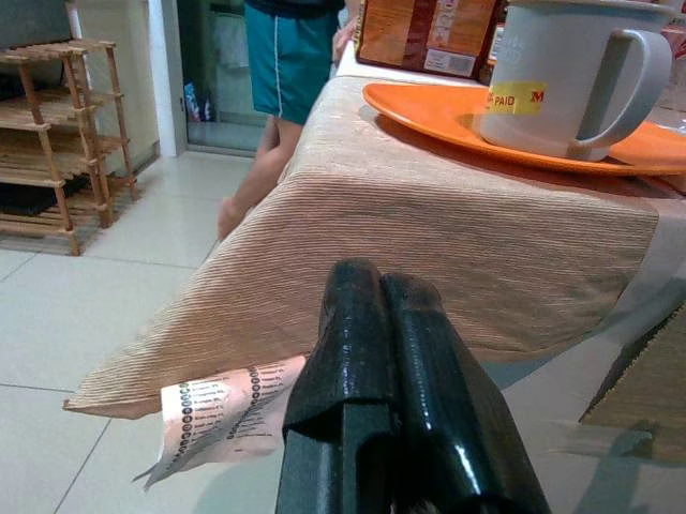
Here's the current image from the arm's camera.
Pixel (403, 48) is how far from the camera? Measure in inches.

23.0

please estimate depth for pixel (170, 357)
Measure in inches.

8.2

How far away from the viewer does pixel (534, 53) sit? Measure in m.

0.234

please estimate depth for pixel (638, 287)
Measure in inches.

9.4

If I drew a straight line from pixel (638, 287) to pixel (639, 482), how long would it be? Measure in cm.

23.6

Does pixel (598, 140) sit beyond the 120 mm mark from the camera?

Yes

